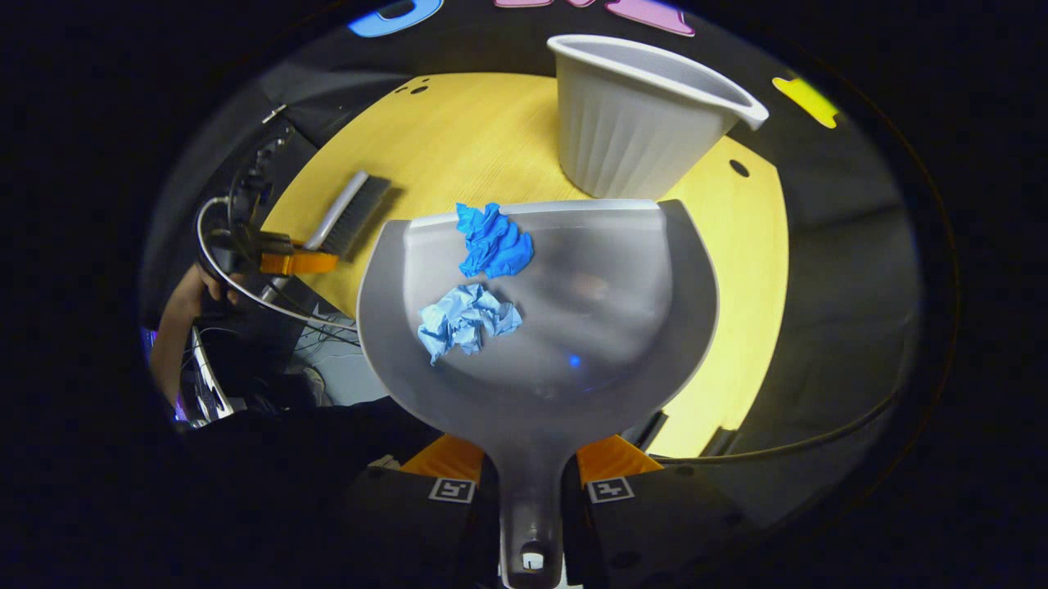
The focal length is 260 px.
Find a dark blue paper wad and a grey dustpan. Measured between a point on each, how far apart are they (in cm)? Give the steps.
Dark blue paper wad: at (494, 241), depth: about 15.1 cm
Grey dustpan: at (598, 335), depth: about 14.3 cm
Gap in the image plane: about 8.6 cm
Depth gap = 15.1 - 14.3 = 0.8 cm
Distance = sqrt(gap in the image plane^2 + depth gap^2) = sqrt(8.6^2 + 0.8^2) = 8.6 cm
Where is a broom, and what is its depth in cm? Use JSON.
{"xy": [350, 210], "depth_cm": 17.5}
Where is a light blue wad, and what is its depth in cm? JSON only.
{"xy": [463, 317], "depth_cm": 14.9}
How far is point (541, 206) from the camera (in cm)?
15.0
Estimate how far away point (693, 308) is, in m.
0.122
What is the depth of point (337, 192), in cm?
23.4
